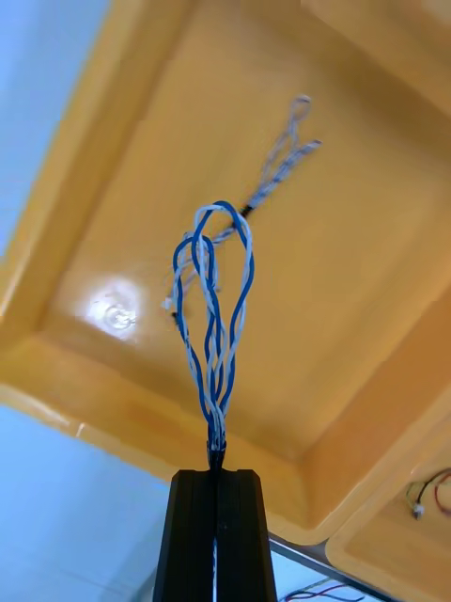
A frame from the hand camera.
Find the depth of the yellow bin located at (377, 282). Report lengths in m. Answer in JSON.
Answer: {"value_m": 0.292}
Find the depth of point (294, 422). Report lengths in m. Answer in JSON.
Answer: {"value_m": 0.336}
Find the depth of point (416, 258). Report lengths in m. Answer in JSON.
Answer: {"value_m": 0.285}
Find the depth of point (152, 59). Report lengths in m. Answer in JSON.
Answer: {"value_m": 0.240}
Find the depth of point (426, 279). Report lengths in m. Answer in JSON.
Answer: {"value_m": 0.290}
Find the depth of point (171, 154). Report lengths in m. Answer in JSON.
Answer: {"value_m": 0.265}
